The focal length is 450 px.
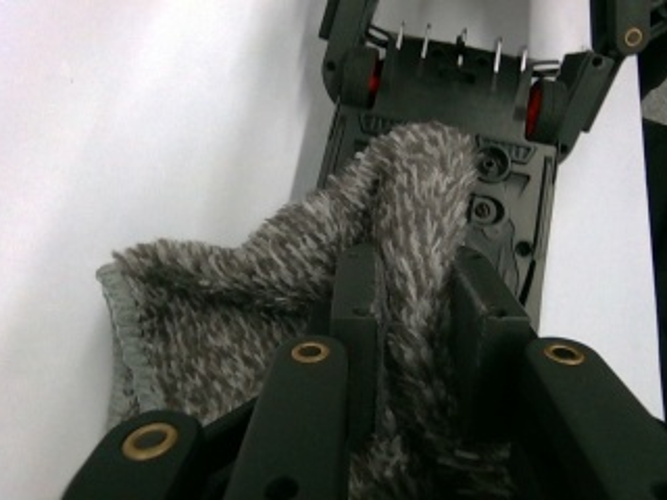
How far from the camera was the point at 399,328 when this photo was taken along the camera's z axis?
0.082 meters

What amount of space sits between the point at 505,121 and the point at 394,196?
63 mm

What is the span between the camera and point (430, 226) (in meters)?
0.088

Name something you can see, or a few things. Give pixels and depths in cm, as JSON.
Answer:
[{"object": "grey sock", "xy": [272, 282], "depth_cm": 9.9}]

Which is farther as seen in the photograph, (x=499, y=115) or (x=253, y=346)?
(x=499, y=115)

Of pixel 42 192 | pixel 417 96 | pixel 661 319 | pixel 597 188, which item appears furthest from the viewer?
pixel 661 319

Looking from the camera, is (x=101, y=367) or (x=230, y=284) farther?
(x=101, y=367)

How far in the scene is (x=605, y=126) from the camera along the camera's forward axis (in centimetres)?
18.1

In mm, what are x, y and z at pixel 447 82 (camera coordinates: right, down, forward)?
(33, -48, 127)

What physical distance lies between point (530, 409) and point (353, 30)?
0.114m

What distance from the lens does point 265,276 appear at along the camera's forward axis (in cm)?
9.9

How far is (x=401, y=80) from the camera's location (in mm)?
126

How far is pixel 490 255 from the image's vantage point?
0.108m

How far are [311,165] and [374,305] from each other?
98 millimetres

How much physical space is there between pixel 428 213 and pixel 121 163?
0.112 metres

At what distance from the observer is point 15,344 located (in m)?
0.136

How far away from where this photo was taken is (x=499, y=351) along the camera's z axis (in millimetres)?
70

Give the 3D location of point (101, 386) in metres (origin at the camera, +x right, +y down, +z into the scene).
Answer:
(-0.066, 0.039, 0.135)
